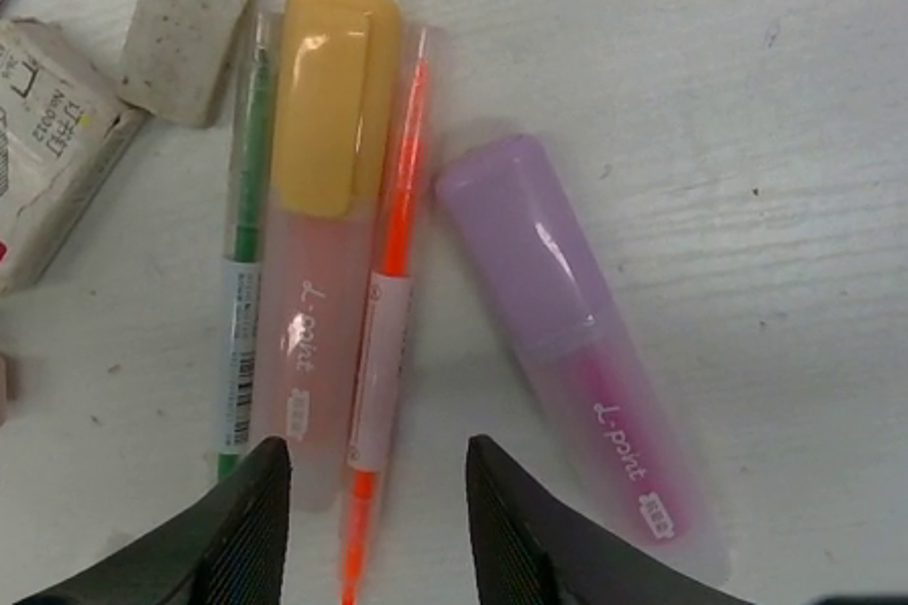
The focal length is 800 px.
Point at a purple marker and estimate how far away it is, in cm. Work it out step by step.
Location: (575, 337)
Opposite edges: (534, 398), (634, 347)
Size in pixels = sqrt((634 - 534)^2 + (398 - 347)^2) = 112 px
Physical size ≈ 2.4 cm
Distance = focal length * physical size / size in pixels = 800 * 2.4 / 112 = 17.1 cm
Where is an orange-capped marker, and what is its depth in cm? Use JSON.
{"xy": [326, 235], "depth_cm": 17.1}
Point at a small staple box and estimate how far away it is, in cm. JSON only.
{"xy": [27, 151], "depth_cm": 16.9}
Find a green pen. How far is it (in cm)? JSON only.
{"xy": [243, 253], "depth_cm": 18.0}
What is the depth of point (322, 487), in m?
0.198
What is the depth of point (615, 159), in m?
0.172
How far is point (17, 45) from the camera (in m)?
0.162
